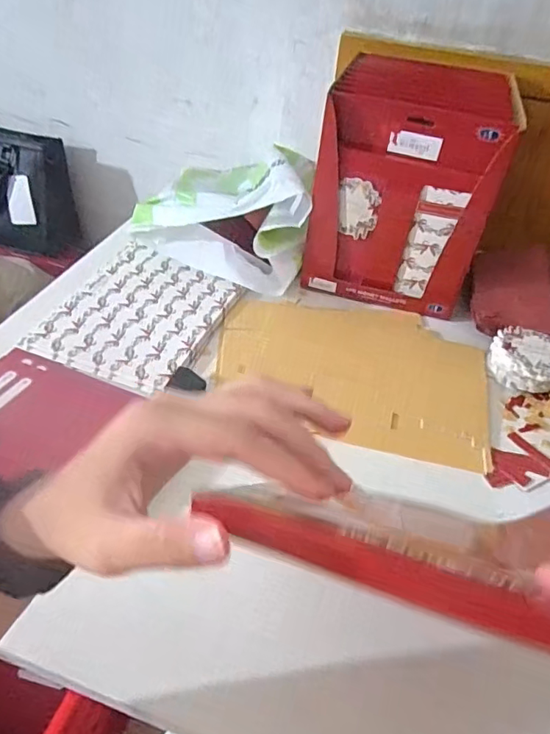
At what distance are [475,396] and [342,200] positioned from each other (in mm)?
272

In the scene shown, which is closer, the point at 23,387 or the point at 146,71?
the point at 23,387

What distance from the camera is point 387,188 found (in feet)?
1.99

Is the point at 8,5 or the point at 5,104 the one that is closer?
the point at 8,5

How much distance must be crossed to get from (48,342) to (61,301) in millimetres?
81

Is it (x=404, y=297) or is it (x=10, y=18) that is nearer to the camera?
(x=404, y=297)

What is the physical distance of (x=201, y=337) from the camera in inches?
24.12

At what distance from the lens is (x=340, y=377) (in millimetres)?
592

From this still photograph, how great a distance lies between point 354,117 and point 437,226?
0.15m

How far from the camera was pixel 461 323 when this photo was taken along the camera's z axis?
68.0 cm

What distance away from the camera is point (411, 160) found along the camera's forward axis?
0.59 m

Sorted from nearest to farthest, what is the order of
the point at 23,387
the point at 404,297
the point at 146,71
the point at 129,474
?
1. the point at 129,474
2. the point at 23,387
3. the point at 404,297
4. the point at 146,71

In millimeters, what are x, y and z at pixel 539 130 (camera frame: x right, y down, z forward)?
(364, -325, 728)

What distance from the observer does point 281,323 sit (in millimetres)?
650

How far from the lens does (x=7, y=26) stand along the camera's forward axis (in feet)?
2.94

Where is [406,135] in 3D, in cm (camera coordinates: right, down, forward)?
(14.2, -24.9, 57.0)

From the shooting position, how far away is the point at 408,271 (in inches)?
26.08

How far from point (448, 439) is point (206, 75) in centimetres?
67.6

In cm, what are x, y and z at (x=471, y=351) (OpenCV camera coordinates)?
(23.4, -1.9, 63.0)

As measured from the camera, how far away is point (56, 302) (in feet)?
2.12

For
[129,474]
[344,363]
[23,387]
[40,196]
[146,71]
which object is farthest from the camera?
[40,196]

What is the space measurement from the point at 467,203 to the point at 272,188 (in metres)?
0.23

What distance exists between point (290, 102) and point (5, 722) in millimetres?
971
